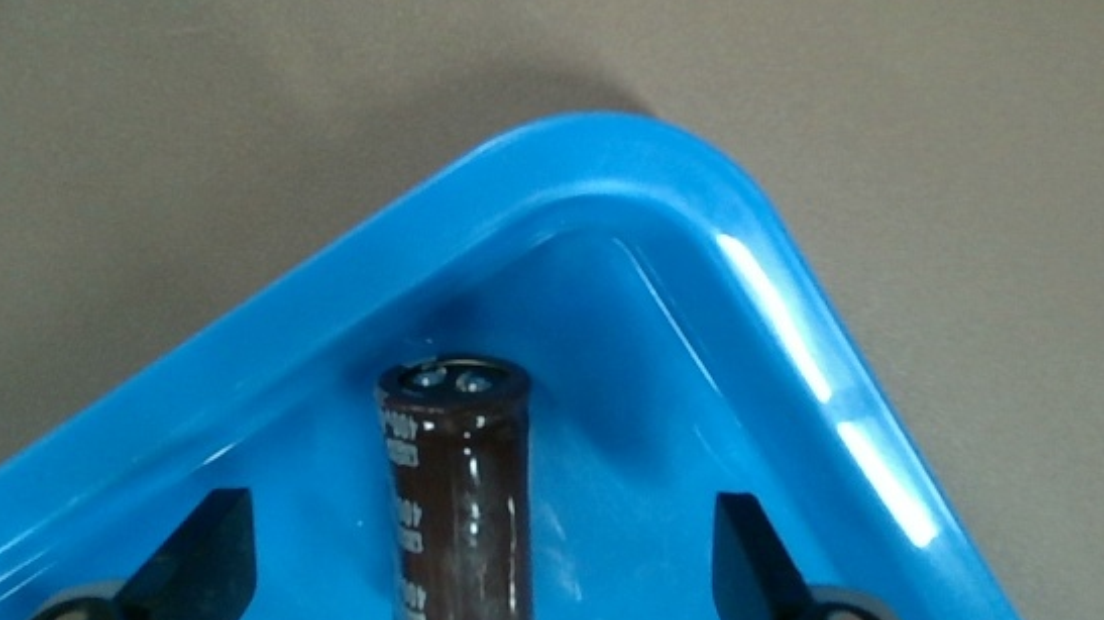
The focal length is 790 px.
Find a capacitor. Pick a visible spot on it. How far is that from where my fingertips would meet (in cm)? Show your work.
Where the fingertips would meet: at (484, 534), depth ≈ 16.4 cm
Capacitor: at (457, 524), depth ≈ 13.9 cm
Ahead = object depth - fingertip depth = 13.9 - 16.4 = -2.5 cm
Right of the fingertips ≈ -0.3 cm
Down from the fingertips ≈ -1.2 cm
Total distance = √(ahead² + right² + down²) = √((-2.5)² + (-0.3)² + (-1.2)²) = 2.8 cm
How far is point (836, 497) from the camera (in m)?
0.15
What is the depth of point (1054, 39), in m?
0.16
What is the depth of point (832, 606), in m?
0.11
